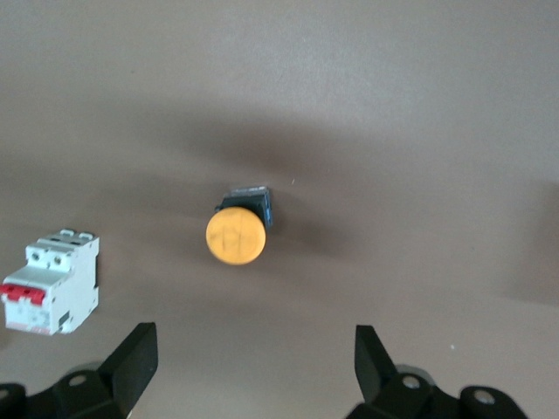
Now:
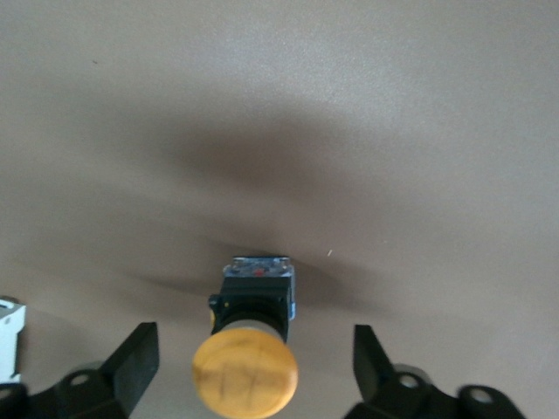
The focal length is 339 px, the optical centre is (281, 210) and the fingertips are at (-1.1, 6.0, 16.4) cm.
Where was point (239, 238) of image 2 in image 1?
[233, 179]
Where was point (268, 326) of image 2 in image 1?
[247, 209]
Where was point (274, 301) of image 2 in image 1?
[254, 206]
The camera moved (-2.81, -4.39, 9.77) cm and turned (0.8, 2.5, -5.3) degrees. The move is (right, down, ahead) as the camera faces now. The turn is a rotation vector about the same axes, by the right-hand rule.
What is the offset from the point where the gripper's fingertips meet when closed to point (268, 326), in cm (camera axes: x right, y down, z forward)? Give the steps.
Same point in image 1: (247, 209)
Lens distortion: small
Corrected for the turn = (247, 209) rotated by (-0.8, -2.5, 5.3) degrees = (232, 210)
Shift in y = 210 − 326 = -116 px
Pixels from centre = 210 − 210 = 0 px
Depth = (focal length × move down − pixels from centre × move ahead) / shift = (339 × (-4.39) − 0 × 9.77) / (-116) = (-1488.21 − 0) / (-116) = -1488.21 / (-116) = 12.8 cm
Right of the camera = (x − centre x) × depth / focal length = (268 − 281) × 12.8 / 339 = -0.5 cm
Down from the camera = (y − centre y) × depth / focal length = (326 − 210) × 12.8 / 339 = 4.4 cm
From the fingertips = (right, down, depth) − fingertips = (-0.5, 4.4, 12.8) − (-1.1, 6.0, 16.4) = (0.6, -1.6, -3.6) cm
Between the fingers? no
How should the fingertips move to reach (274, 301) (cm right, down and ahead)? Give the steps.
Same point in image 1: (254, 206)
Lens distortion: small
Corrected for the turn = (254, 206) rotated by (-0.8, -2.5, 5.3) degrees = (239, 208)
Shift in y = 208 − 301 = -93 px
Pixels from centre = 208 − 210 = -2 px
Depth = (focal length × move down − pixels from centre × move ahead) / shift = (339 × (-4.39) − (-2) × 9.77) / (-93) = (-1488.21 − (-19.54)) / (-93) = -1468.67 / (-93) = 15.8 cm
Right of the camera = (x − centre x) × depth / focal length = (274 − 281) × 15.8 / 339 = -0.3 cm
Down from the camera = (y − centre y) × depth / focal length = (301 − 210) × 15.8 / 339 = 4.2 cm
From the fingertips = (right, down, depth) − fingertips = (-0.3, 4.2, 15.8) − (-1.1, 6.0, 16.4) = (0.8, -1.8, -0.6) cm
Between the fingers? maybe
